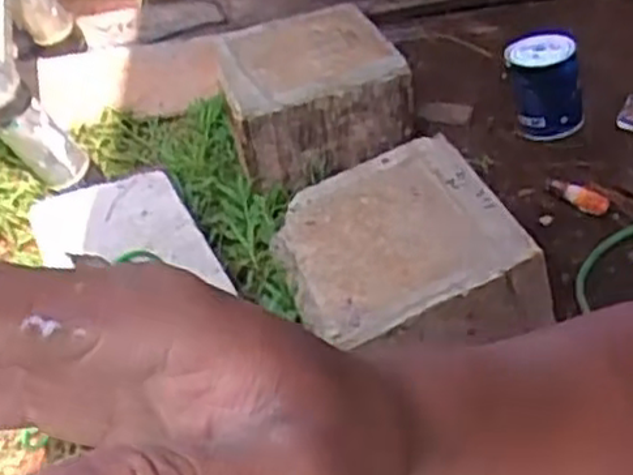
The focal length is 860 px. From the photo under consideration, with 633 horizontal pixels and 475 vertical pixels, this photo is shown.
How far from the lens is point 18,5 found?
5.157ft

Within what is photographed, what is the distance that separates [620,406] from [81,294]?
0.236 metres

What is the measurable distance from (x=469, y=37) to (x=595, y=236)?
21.20 inches

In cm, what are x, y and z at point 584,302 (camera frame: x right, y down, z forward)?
(34.2, 8.2, 108.3)

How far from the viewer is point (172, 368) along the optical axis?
196 millimetres

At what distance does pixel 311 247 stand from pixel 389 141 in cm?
31.2

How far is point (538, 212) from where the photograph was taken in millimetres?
1179

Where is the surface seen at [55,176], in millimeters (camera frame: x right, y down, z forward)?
(-402, -94, 1336)

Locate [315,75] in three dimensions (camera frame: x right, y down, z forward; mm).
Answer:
(-2, -233, 1218)

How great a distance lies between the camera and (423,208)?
1.011m

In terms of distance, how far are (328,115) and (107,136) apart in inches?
17.82

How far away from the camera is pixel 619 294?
1.099 meters

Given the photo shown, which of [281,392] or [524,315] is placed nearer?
[281,392]

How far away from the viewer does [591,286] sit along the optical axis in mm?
1107

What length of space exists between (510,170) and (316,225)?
0.352 m

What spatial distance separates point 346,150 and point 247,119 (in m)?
0.159

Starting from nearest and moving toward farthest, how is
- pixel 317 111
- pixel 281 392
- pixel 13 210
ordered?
pixel 281 392, pixel 317 111, pixel 13 210

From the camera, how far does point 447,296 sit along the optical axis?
907 mm

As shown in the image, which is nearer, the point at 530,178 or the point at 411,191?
the point at 411,191

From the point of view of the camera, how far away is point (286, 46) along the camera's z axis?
1.293 metres

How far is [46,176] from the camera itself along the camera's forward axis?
1.334 metres

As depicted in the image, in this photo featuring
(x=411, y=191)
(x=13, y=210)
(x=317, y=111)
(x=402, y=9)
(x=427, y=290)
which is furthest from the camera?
(x=402, y=9)

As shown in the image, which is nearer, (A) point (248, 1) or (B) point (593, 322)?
(B) point (593, 322)
